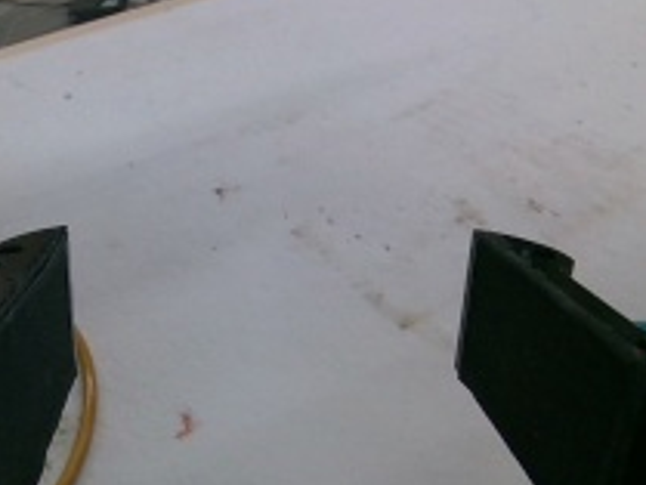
- which one is more distant point (394, 20) or the white board near (412, 75)
- point (394, 20)
- which one is more distant point (598, 4) or point (233, 134)
- point (598, 4)
- which one is more distant point (517, 146) or point (66, 4)
- point (66, 4)
- which one is more distant point (363, 347) or point (508, 112)
- point (508, 112)
- How distant is point (394, 20) from the white board near (412, 75) (cm)? Round it. Spell it out.
- nine centimetres
- Q: distance between point (517, 146) and point (508, 112) (cm)? Round it. Spell it out.
- four centimetres
